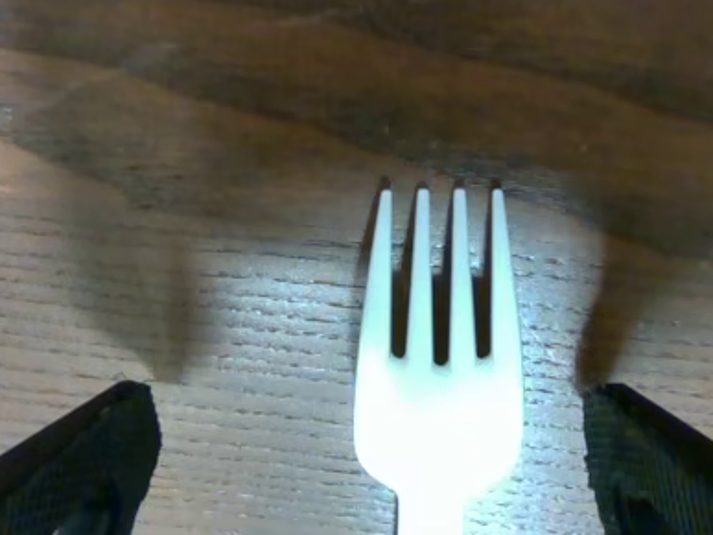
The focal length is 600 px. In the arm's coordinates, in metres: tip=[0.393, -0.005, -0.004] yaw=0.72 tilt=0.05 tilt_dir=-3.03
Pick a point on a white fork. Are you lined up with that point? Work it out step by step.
White fork: pixel (439, 412)
Spot straight below the gripper: (359, 415)
Offset right in the image ≈ 0.012 m
Offset up in the image ≈ 0.007 m
Image right, in the arm's axes = (cos(yaw), sin(yaw)) = (cos(0.72), sin(0.72)) = (0.752, 0.659)
Image up, in the arm's axes = (-sin(yaw), cos(yaw)) = (-0.659, 0.752)
Move = offset right × image right + offset up × image up = 0.012 × (0.752, 0.659) + 0.007 × (-0.659, 0.752) = (0.004, 0.013) m
New position = tip + move = (0.393, -0.005) + (0.004, 0.013) = (0.397, 0.008) m
Length of the move = √(0.004² + 0.013²) = 0.014 m
Lined up (within 0.02 m)? 0.014 < 0.02, so yes
